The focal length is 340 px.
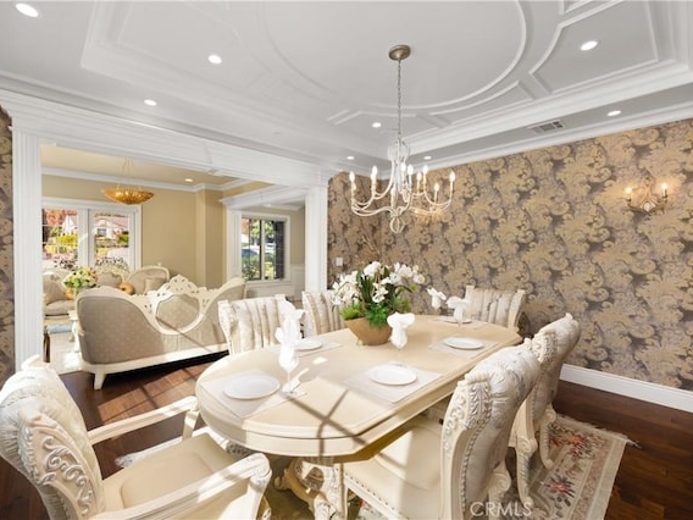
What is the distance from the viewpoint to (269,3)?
5.91 feet

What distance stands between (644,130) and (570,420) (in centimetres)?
258

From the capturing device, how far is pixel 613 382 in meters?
3.26

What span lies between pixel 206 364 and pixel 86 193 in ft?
14.8

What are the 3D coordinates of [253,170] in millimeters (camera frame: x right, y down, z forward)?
(-1064, -1013, 3746)

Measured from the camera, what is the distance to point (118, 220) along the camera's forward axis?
6277mm

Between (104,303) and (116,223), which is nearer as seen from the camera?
(104,303)

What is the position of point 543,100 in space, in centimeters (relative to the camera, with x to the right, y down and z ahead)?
(171, -139, 303)

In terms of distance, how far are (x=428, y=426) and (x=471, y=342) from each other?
0.72 m

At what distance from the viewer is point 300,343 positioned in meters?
2.04

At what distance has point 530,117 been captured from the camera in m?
3.18

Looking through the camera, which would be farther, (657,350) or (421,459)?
(657,350)

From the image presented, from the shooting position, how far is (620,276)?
127 inches

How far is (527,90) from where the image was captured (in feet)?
9.37

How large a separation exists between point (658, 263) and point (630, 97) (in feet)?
4.68

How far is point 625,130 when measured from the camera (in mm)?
3182

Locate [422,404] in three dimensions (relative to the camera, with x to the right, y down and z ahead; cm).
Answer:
(32, 61, 143)

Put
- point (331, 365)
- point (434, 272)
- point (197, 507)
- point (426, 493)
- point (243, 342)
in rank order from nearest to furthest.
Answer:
point (197, 507), point (426, 493), point (331, 365), point (243, 342), point (434, 272)

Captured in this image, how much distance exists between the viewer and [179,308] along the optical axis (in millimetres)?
3451

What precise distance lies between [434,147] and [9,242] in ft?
13.0

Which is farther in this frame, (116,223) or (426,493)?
(116,223)

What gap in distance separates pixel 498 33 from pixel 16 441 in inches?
113

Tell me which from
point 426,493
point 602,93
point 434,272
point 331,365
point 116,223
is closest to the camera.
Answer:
point 426,493
